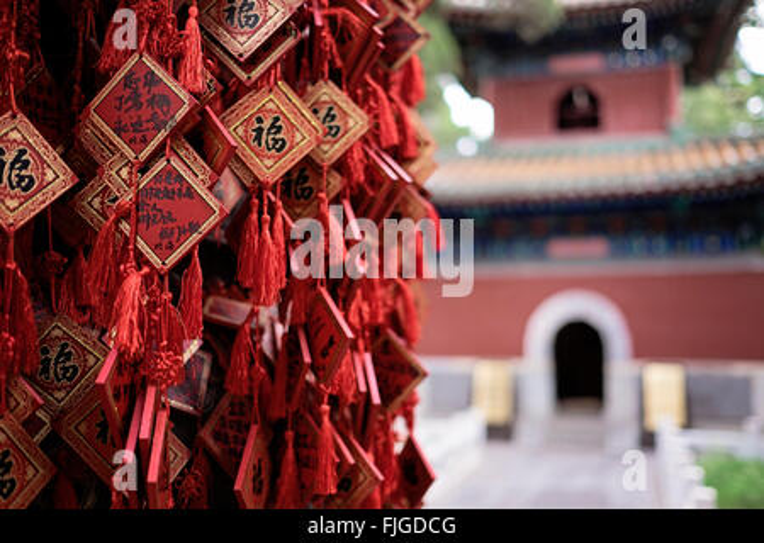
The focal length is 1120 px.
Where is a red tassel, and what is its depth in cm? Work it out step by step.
Position in the image: (104, 267)
Edge pixels: (99, 324), (117, 206)
Span in pixels = sqrt((117 - 99)^2 + (324 - 206)^2) = 119 px
Actual span: about 10.8 cm
Depth = focal length * actual span / span in pixels = 1120 * 10.8 / 119 = 101.6 cm
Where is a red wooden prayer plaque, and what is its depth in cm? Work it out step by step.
Position in the image: (172, 212)
Edge pixels: (162, 272), (182, 162)
Span in pixels = sqrt((182 - 162)^2 + (272 - 162)^2) = 112 px
Actual span: about 10.1 cm
Depth = focal length * actual span / span in pixels = 1120 * 10.1 / 112 = 101.0 cm
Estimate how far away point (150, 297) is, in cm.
101.1
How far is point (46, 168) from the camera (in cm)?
100.4
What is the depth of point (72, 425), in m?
1.032
